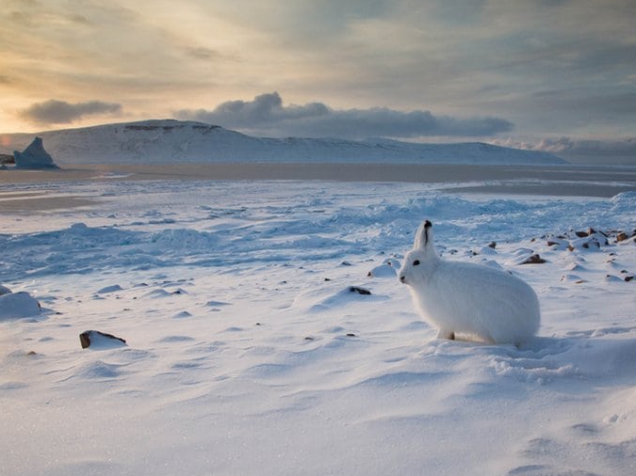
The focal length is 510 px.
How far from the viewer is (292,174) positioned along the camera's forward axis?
5293cm

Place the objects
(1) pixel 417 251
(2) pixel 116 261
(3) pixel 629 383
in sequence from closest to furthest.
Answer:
(3) pixel 629 383
(1) pixel 417 251
(2) pixel 116 261

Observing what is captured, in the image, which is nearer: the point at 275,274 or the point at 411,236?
the point at 275,274

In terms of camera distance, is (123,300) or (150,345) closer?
(150,345)

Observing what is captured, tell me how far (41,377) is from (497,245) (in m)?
9.18

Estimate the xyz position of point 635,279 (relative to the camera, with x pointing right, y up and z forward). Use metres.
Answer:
(3.65, -0.48, 5.61)

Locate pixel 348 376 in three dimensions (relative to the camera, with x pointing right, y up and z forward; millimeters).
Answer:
(178, -808, 2951)

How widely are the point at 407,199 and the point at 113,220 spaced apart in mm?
10870

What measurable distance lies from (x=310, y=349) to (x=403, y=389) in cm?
111

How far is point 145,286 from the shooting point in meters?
8.40

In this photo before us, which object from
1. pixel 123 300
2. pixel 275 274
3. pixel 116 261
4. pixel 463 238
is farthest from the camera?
pixel 463 238

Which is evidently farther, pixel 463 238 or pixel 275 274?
pixel 463 238

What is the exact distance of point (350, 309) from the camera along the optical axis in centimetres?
548

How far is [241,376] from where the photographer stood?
10.1 ft

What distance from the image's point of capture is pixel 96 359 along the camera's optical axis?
3.72m

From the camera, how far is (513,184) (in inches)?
1392

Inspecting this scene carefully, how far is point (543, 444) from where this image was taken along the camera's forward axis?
1947 millimetres

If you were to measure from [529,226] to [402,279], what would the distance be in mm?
12216

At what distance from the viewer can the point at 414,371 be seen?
2.86 m

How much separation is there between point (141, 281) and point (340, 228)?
7.16 m

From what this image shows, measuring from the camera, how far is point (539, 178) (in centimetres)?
4703

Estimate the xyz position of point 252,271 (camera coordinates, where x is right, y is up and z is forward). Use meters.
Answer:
(-1.18, -0.62, 9.48)

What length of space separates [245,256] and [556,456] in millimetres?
9633
